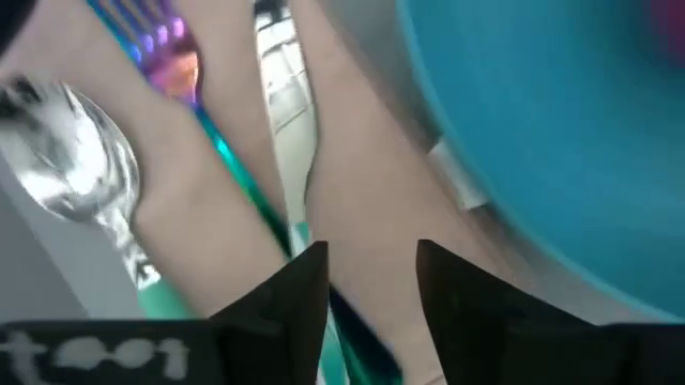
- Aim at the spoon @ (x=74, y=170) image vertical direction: Up
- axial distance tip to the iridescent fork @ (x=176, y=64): 39 mm
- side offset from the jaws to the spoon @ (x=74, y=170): 108 mm to the left
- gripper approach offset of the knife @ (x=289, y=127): 28 mm
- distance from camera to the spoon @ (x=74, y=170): 124 mm
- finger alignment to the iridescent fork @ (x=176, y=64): 73 mm to the left; 57 mm up
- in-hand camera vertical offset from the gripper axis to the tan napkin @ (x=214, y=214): 5 mm up
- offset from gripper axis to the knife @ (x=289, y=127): 30 mm to the left; 36 mm up
